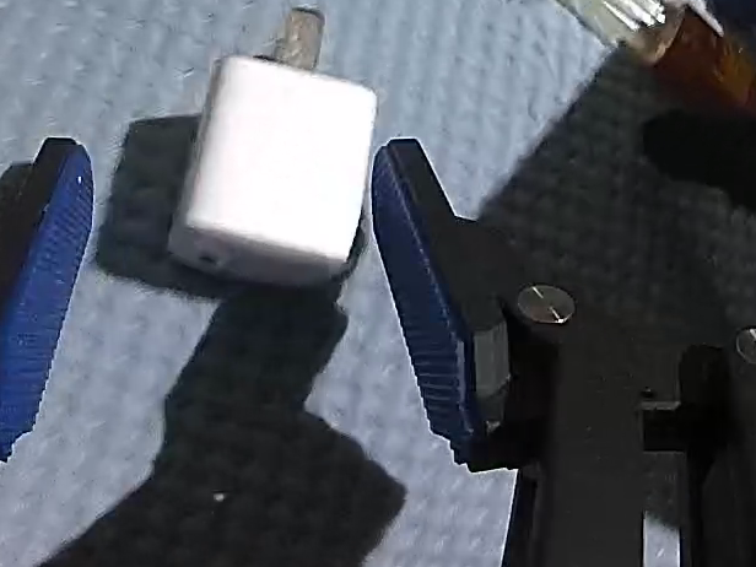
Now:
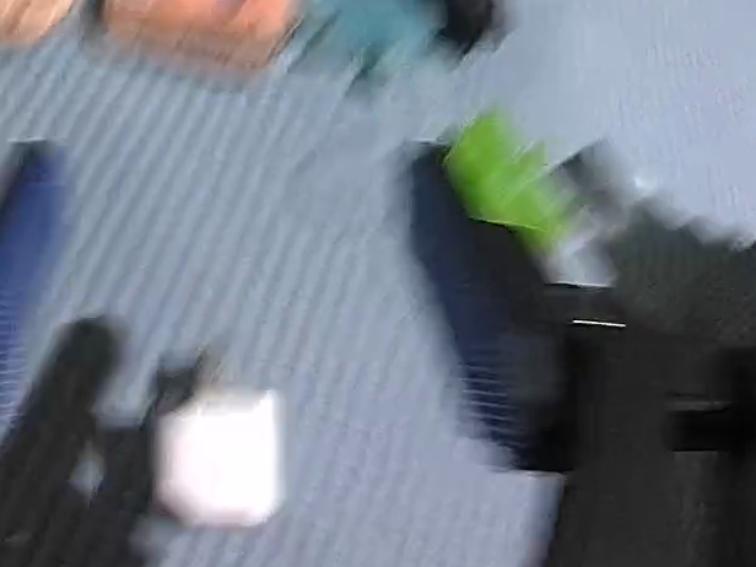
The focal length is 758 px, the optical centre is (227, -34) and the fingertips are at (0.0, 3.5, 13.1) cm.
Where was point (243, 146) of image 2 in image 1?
out of view
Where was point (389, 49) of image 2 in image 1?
out of view
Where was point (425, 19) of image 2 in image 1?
out of view
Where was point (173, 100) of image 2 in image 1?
out of view
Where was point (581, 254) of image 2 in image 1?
out of view
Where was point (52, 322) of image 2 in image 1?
out of view
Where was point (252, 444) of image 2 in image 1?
[342, 132]
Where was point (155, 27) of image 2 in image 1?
out of view
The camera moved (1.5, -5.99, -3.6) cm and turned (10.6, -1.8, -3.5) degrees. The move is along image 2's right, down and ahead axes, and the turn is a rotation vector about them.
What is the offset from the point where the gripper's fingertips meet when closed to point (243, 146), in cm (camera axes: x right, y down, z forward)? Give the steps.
Same point in image 1: out of view, so can't triangulate
Depth ≈ 22.1 cm
Right of the camera ≈ 0.5 cm
Down from the camera ≈ 5.4 cm
From the fingertips = (right, down, depth) - fingertips = (0.5, 5.4, 22.1) - (0.0, 3.5, 13.1) = (0.5, 1.9, 9.0) cm
Between the fingers? no
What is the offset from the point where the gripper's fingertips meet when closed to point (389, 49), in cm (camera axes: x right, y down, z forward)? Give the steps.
Same point in image 1: out of view, so can't triangulate
Depth ≈ 24.3 cm
Right of the camera = (x - centre x) × depth / focal length = (389 - 227) × 24.3 / 758 = 5.2 cm
Down from the camera = (y - centre y) × depth / focal length = (49 - (-34)) × 24.3 / 758 = 2.7 cm
From the fingertips = (right, down, depth) - fingertips = (5.2, 2.7, 24.3) - (0.0, 3.5, 13.1) = (5.2, -0.8, 11.2) cm
Between the fingers? no
